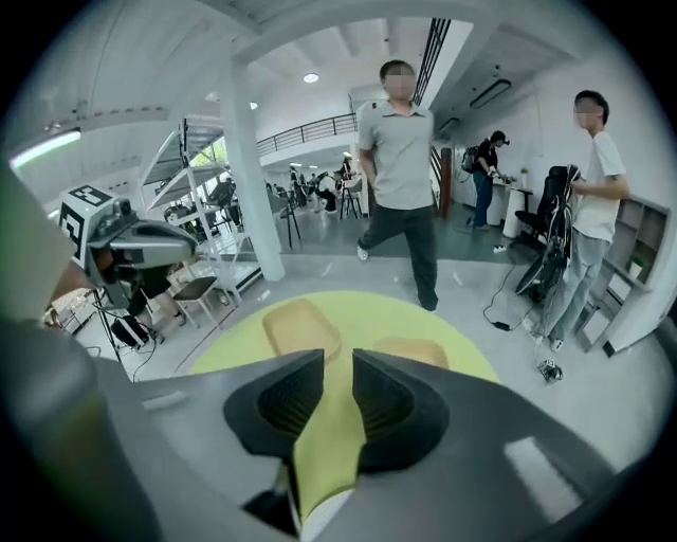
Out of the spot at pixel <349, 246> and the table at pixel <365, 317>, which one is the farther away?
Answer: the spot at pixel <349, 246>
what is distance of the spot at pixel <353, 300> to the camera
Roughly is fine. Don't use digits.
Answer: sixteen inches
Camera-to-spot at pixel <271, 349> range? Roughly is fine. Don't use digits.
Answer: twelve inches
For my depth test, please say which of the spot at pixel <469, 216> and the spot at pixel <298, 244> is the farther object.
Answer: the spot at pixel <469, 216>
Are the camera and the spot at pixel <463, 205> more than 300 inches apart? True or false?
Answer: false
